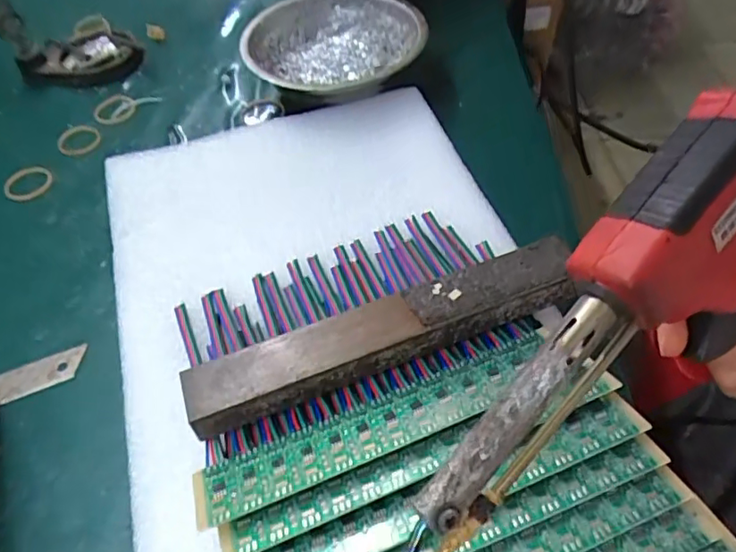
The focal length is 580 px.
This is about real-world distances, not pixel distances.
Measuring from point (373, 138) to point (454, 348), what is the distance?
16.7 centimetres

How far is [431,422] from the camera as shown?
23.3 centimetres

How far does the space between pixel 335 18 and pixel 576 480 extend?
0.376 m

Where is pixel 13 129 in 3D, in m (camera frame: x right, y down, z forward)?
(-0.271, -0.112, 0.448)

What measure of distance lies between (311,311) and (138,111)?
25.8 centimetres

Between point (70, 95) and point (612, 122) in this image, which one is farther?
point (612, 122)

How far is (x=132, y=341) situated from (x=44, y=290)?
8.8 centimetres

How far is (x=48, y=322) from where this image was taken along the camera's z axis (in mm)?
323

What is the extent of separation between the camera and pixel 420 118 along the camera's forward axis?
1.272ft

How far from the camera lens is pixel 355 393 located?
256mm

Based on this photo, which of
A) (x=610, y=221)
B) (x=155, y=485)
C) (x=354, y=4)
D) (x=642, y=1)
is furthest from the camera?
(x=642, y=1)

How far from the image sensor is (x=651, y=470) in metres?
0.218

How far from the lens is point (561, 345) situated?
17.8 centimetres

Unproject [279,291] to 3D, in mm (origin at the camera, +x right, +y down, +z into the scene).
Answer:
(-47, 8, 306)

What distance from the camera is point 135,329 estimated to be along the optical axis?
29.8 centimetres

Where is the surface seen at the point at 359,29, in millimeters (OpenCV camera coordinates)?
(-6, -184, 438)

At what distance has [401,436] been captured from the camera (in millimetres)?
230

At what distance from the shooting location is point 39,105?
469mm

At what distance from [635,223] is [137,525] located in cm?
22.1

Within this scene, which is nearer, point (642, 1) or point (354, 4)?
point (354, 4)

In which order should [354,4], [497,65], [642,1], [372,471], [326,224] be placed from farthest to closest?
[642,1] → [497,65] → [354,4] → [326,224] → [372,471]

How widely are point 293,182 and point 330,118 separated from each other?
0.067 meters

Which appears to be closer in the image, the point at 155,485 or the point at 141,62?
the point at 155,485
